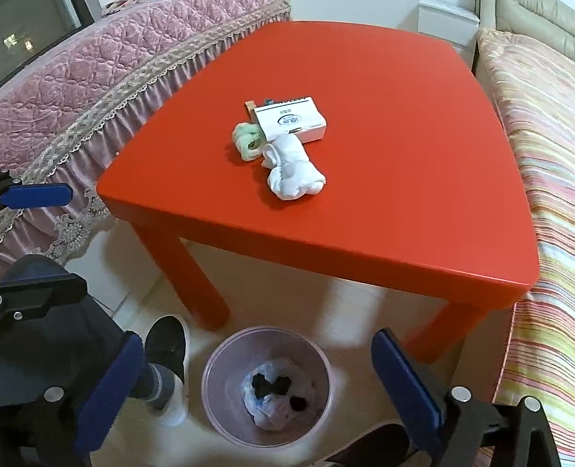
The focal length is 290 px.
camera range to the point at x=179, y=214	271 mm
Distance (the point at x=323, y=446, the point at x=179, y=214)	558 mm
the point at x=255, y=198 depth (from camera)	272 mm
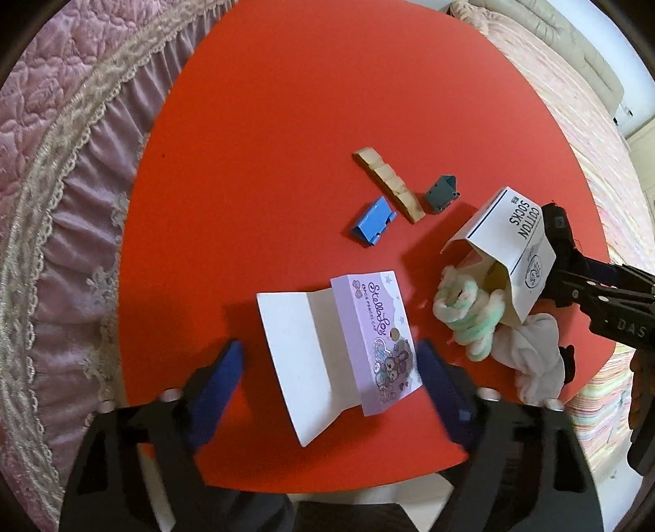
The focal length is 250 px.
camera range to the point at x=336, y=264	134 mm
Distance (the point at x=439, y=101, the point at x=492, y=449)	255 mm
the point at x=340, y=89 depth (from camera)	170 mm
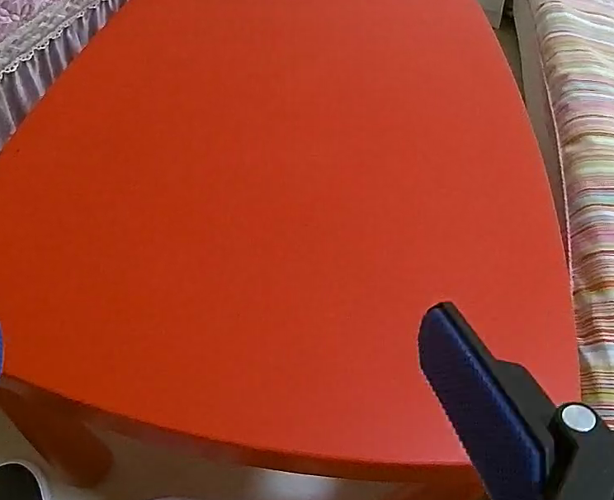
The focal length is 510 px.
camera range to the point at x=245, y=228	396 mm
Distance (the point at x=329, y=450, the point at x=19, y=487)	588 mm
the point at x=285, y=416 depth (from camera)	305 mm
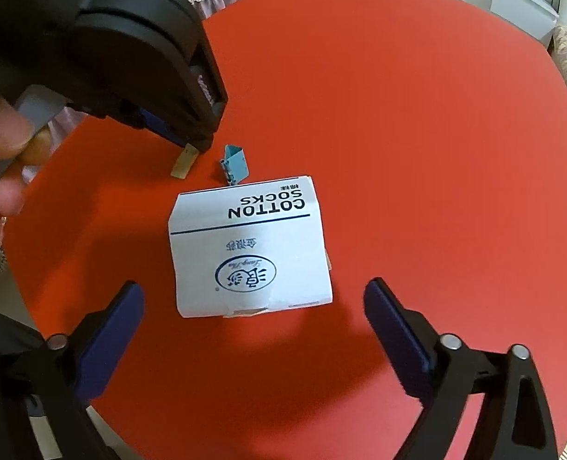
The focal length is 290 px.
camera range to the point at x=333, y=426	116 mm
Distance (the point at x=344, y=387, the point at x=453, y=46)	366 mm
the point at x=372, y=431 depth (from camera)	113 mm
